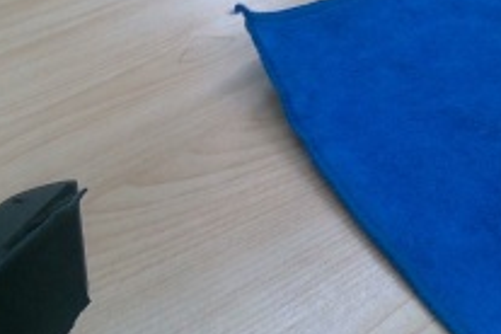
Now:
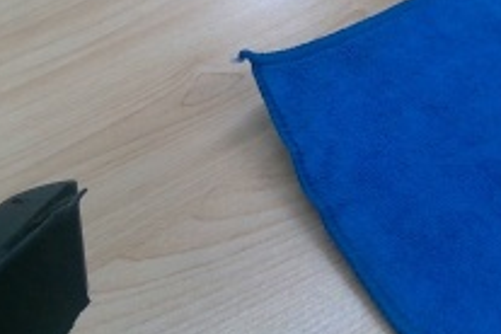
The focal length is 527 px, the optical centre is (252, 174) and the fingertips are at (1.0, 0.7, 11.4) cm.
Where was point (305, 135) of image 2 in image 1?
[292, 81]
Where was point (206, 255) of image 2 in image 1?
[205, 181]
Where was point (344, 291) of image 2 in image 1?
[330, 208]
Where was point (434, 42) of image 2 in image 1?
[402, 14]
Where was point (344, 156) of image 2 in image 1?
[326, 102]
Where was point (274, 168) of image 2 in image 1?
[264, 112]
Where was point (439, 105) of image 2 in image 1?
[406, 64]
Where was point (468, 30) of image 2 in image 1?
[432, 5]
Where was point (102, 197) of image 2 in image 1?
[109, 135]
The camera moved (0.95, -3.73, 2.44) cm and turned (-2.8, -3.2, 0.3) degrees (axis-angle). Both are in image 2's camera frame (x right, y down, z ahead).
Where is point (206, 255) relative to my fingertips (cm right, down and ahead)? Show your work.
Same point in image 1: (205, 181)
Lens distortion: small
Corrected for the turn = (205, 181) rotated by (2.8, 3.2, -0.3) degrees = (235, 155)
Disparity in y = 155 - 255 = -100 px
Pixels from centre = 155 - 174 = -19 px
Depth = (focal length * move down - pixels from centre * move ahead) / disparity = (527 * (-3.73) - (-19) * 2.44) / (-100) = (-1965.71 - (-46.36)) / (-100) = -1919.35 / (-100) = 19.2 cm
Right of the camera = (x - centre x) * depth / focal length = (206 - 252) * 19.2 / 527 = -1.7 cm
Down from the camera = (y - centre y) * depth / focal length = (255 - 174) * 19.2 / 527 = 3.0 cm
From the fingertips = (right, down, depth) - fingertips = (-1.7, 3.0, 19.2) - (1.0, 0.7, 11.4) = (-2.7, 2.3, 7.8) cm
If I closed now, would that point be between the fingertips? no
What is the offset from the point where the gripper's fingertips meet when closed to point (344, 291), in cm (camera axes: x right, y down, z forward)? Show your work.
Same point in image 1: (330, 208)
Lens distortion: small
Corrected for the turn = (330, 208) rotated by (2.8, 3.2, -0.3) degrees = (360, 182)
Disparity in y = 182 - 291 = -109 px
Pixels from centre = 182 - 174 = 8 px
Depth = (focal length * move down - pixels from centre * move ahead) / disparity = (527 * (-3.73) - 8 * 2.44) / (-109) = (-1965.71 - 19.52) / (-109) = -1985.23 / (-109) = 18.2 cm
Right of the camera = (x - centre x) * depth / focal length = (344 - 252) * 18.2 / 527 = 3.2 cm
Down from the camera = (y - centre y) * depth / focal length = (291 - 174) * 18.2 / 527 = 4.0 cm
From the fingertips = (right, down, depth) - fingertips = (3.2, 4.0, 18.2) - (1.0, 0.7, 11.4) = (2.2, 3.3, 6.8) cm
If I closed now, would that point be between the fingertips? no
